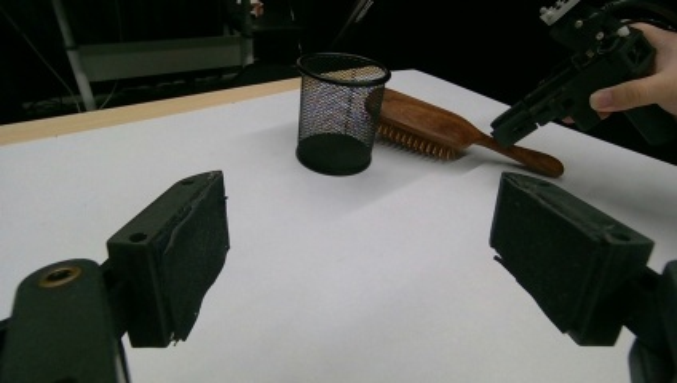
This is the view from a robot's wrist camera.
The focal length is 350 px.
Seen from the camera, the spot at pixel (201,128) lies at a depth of 40.6 centimetres.
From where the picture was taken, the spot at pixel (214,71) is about 203.2 centimetres away.
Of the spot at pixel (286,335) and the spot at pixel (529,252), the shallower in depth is the spot at pixel (529,252).
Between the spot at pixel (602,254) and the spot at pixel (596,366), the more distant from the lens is the spot at pixel (596,366).
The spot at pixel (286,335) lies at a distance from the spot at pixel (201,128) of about 28.5 centimetres.
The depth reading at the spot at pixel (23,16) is 136.9 centimetres.
